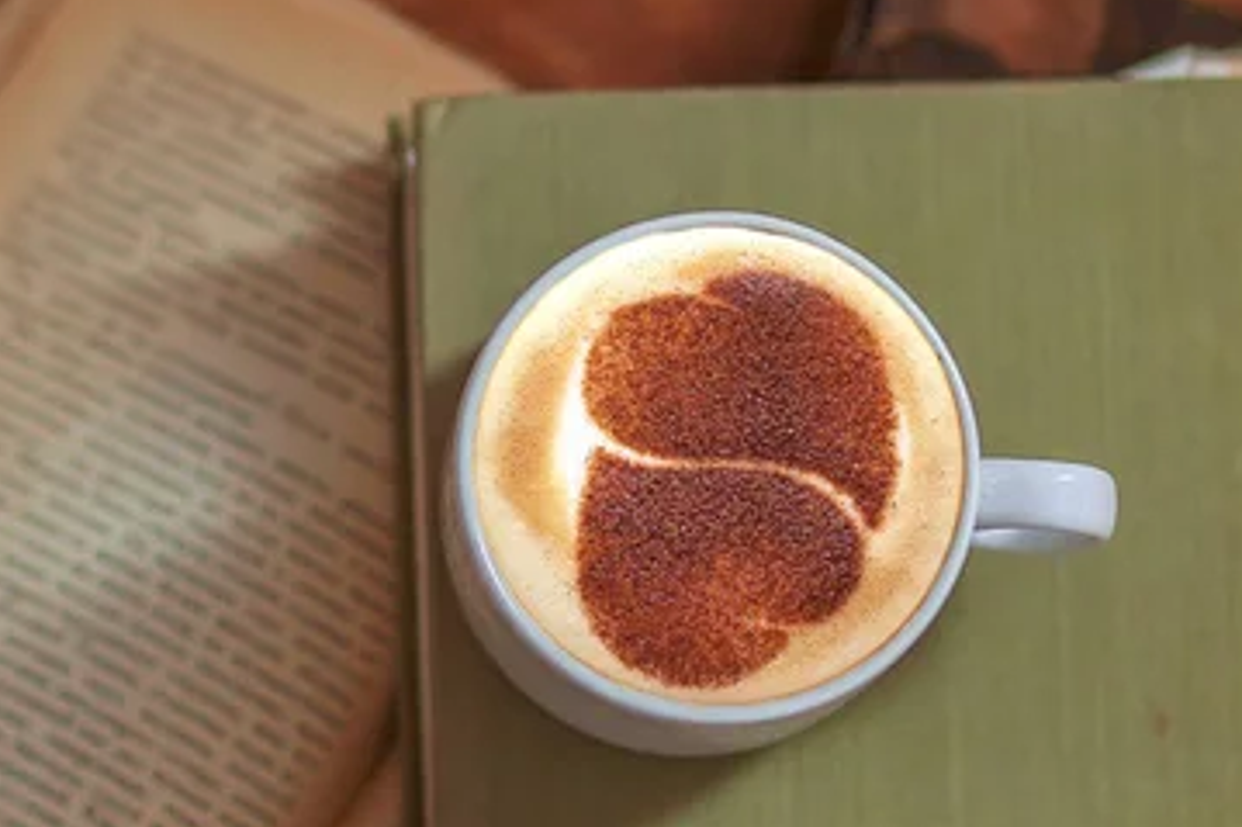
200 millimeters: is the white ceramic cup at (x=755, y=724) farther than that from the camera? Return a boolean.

true

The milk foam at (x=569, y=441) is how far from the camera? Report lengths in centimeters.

51.6 centimeters

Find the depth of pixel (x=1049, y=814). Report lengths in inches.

21.4 inches

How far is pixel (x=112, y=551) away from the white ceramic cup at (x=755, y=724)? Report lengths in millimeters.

179 millimeters

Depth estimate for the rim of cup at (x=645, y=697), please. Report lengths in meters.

0.505 meters

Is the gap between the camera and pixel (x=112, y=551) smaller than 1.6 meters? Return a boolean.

true

